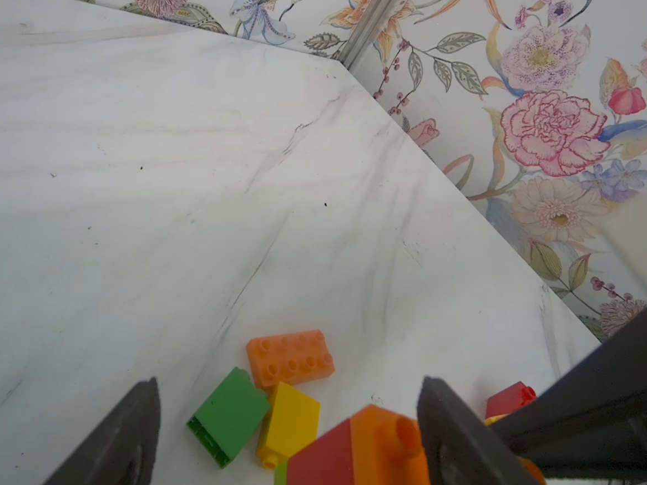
[INFO] the green brick near 235,408 horizontal side vs hand: left
[INFO] fingertip-to-orange brick near 291,357 distance (mm): 179
[INFO] remaining stroke from the fingertips to the green brick near 235,408 (mm): 79
